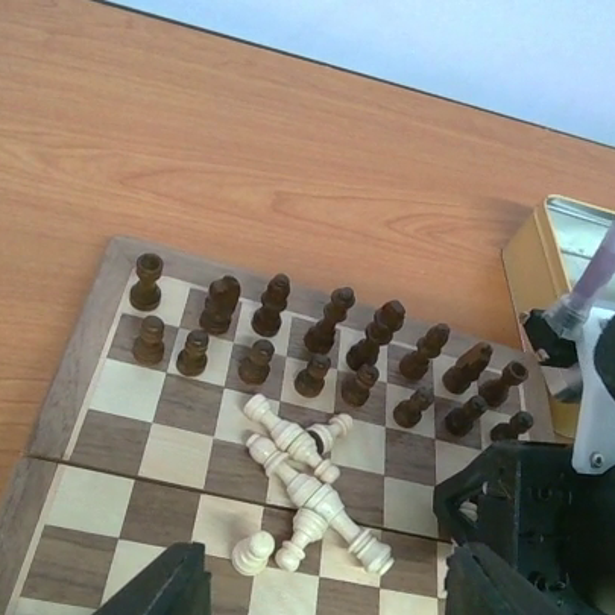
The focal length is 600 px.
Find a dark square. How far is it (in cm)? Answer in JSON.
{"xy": [72, 561], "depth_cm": 24.5}
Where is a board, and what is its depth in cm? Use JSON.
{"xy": [138, 466], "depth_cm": 27.6}
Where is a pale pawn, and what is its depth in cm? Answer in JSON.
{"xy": [251, 555], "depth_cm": 25.2}
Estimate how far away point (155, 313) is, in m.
0.324
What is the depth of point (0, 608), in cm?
22.8
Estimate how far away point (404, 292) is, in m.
0.431
